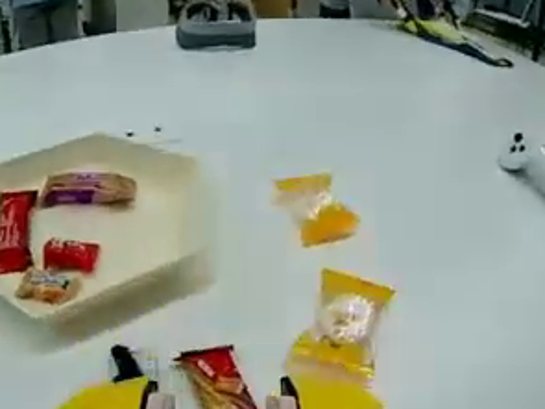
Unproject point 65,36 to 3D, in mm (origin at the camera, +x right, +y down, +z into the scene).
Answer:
(-1141, -961, 1832)

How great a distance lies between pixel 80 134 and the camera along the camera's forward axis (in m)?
0.418

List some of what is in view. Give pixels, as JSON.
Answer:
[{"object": "tray", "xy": [161, 260]}]

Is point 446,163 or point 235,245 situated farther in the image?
point 446,163

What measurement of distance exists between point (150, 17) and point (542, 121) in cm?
250.3

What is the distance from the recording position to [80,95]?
1.692 ft

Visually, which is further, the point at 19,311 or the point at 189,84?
the point at 189,84

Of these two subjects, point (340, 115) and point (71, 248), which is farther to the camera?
point (340, 115)

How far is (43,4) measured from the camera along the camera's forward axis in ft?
5.230

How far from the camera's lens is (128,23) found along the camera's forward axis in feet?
7.699

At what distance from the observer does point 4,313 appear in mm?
213

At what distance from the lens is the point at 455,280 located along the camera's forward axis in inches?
11.56

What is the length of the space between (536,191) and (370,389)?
1.260ft

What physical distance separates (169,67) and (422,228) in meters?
0.503

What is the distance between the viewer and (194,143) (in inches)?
16.61

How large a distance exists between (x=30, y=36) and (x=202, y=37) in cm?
161.3

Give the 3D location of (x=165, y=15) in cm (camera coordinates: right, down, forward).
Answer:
(-72.3, -134.1, 246.2)

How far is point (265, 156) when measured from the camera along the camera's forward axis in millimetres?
413
